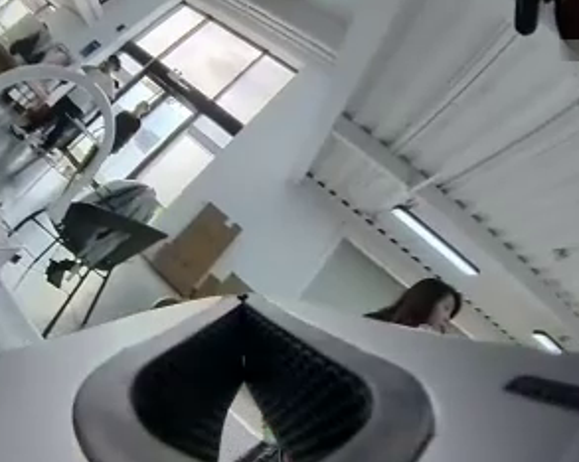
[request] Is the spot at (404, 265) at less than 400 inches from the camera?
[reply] Yes.
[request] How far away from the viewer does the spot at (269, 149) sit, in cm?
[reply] 469.2 centimetres.
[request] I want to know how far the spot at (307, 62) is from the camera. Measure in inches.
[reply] 194.1 inches.
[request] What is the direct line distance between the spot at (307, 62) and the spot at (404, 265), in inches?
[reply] 153.5 inches.
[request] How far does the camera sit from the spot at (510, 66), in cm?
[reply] 143.7 centimetres.
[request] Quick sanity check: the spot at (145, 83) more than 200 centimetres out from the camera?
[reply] Yes.
